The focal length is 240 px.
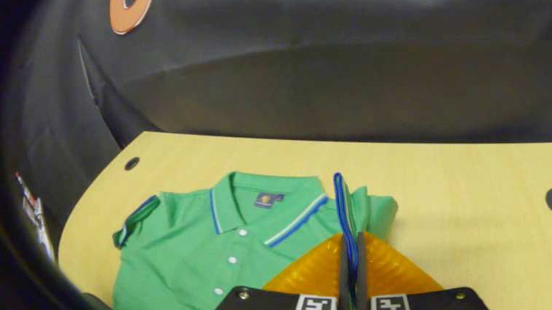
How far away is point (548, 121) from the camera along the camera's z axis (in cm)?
17.4

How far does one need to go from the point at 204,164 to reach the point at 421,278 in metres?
0.414

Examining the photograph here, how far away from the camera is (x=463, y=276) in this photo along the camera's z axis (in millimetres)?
145

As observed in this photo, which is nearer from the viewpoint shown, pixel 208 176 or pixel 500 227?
pixel 500 227

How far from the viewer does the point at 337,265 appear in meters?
0.100

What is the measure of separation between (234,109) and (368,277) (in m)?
0.405

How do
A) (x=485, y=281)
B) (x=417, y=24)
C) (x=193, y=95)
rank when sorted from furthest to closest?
1. (x=193, y=95)
2. (x=417, y=24)
3. (x=485, y=281)

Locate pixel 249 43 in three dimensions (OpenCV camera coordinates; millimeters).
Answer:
(-52, -188, 321)

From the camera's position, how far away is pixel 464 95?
232mm

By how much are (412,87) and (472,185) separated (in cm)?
17.5

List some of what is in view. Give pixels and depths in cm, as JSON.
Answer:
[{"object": "shirt", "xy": [196, 259], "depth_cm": 26.6}, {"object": "worktop", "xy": [488, 244], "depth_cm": 15.4}]

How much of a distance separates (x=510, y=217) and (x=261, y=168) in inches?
14.48

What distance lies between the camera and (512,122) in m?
0.219

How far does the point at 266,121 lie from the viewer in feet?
1.400

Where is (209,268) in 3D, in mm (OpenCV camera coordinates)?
(-99, 163, 262)

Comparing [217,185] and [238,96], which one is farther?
[238,96]

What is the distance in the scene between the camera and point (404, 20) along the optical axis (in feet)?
0.660

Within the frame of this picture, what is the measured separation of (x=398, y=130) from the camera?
0.328 meters
